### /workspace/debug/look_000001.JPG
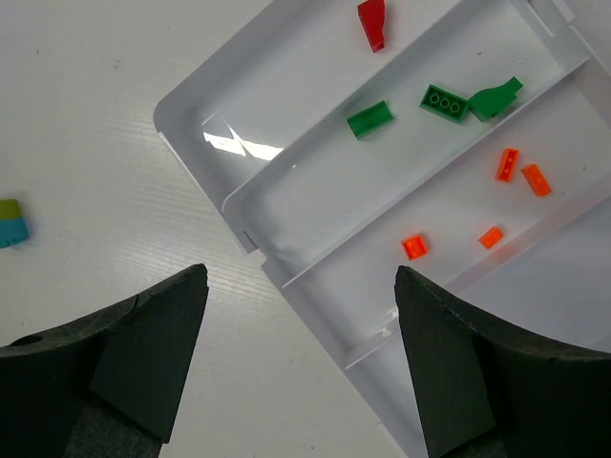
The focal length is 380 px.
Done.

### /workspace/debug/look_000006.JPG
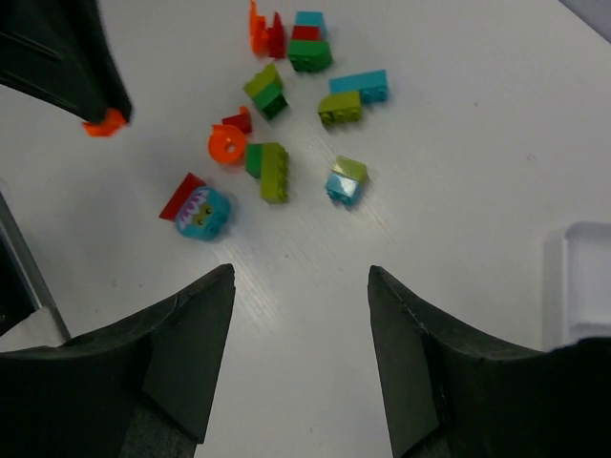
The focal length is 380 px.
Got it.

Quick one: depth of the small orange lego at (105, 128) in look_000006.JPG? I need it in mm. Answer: 215 millimeters
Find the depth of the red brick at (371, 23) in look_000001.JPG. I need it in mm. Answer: 272 millimeters
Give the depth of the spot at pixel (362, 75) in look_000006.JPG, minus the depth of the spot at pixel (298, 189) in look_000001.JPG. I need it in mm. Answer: 102 millimeters
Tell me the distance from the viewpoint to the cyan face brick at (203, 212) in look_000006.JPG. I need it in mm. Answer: 420 millimeters
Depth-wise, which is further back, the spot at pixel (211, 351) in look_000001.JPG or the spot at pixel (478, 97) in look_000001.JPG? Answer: The spot at pixel (211, 351) in look_000001.JPG
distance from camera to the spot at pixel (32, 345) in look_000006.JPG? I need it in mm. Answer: 466 millimeters
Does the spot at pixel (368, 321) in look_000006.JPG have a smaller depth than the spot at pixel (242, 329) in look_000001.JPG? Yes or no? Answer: No
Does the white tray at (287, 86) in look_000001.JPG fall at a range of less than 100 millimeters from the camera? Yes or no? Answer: No
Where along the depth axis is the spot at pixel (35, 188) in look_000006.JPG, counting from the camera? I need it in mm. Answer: 514 millimeters
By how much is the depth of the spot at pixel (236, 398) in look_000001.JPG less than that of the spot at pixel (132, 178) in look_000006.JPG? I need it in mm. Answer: 135 millimeters
